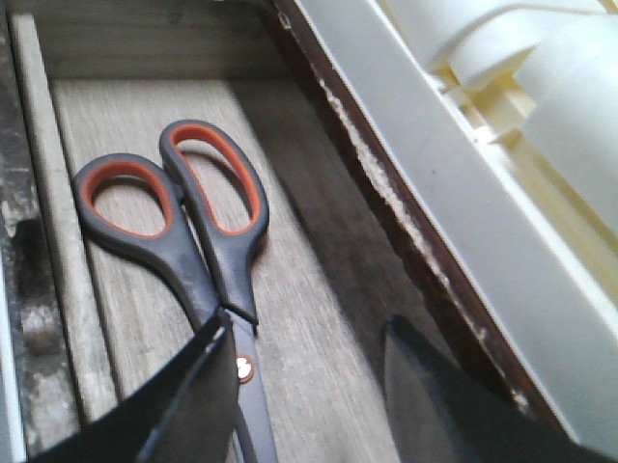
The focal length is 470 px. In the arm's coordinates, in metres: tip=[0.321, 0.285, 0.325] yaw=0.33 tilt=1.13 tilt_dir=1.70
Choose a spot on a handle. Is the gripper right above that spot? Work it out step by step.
Handle: pixel (228, 250)
Going straight down, the gripper lands at: (240, 441)
Error right in the picture ~ -0.015 m
Error up in the picture ~ 0.074 m
Picture right, in the arm's axes = (cos(yaw), sin(yaw)) = (cos(0.33), sin(0.33)) = (0.946, 0.324)
Picture up, in the arm's axes = (-sin(yaw), cos(yaw)) = (-0.324, 0.946)
Move = error right * picture right + error up * picture up = -0.015 * (0.946, 0.324) + 0.074 * (-0.324, 0.946) = (-0.038, 0.065) m
Target = tip + move = (0.321, 0.285) + (-0.038, 0.065) = (0.283, 0.350) m
Distance to move = sqrt((-0.038)**2 + 0.065**2) = 0.075 m
Lined up (within 0.02 m)? 0.075 >= 0.02, so no
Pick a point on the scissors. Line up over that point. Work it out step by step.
Scissors: pixel (170, 253)
Going straight down, the gripper lands at: (240, 441)
Error right in the picture ~ -0.038 m
Error up in the picture ~ 0.069 m
Picture right, in the arm's axes = (cos(yaw), sin(yaw)) = (cos(0.33), sin(0.33)) = (0.946, 0.324)
Picture up, in the arm's axes = (-sin(yaw), cos(yaw)) = (-0.324, 0.946)
Move = error right * picture right + error up * picture up = -0.038 * (0.946, 0.324) + 0.069 * (-0.324, 0.946) = (-0.058, 0.053) m
Target = tip + move = (0.321, 0.285) + (-0.058, 0.053) = (0.263, 0.338) m
Distance to move = sqrt((-0.058)**2 + 0.053**2) = 0.079 m
Lined up before moving (within 0.02 m)? 0.079 >= 0.02, so no
